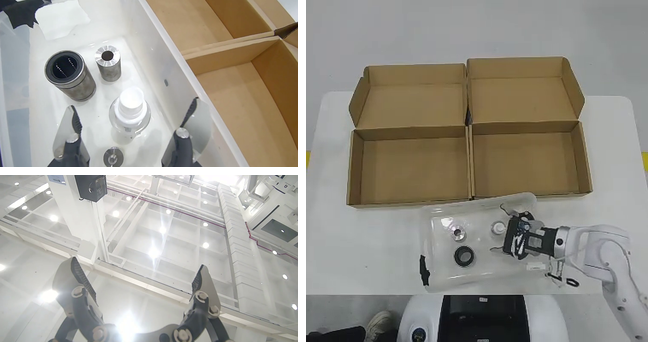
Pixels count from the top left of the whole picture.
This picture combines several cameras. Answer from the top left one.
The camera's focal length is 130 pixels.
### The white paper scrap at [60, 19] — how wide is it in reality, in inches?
Approximately 1.8 in.

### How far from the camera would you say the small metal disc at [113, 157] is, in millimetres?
Approximately 147 mm.

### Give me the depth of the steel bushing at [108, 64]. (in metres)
Approximately 0.182 m.

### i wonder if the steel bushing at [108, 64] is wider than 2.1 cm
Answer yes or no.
Yes.

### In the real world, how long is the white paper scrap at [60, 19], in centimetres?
Approximately 7.1 cm.

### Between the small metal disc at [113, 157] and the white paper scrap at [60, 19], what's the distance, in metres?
Approximately 0.216 m.

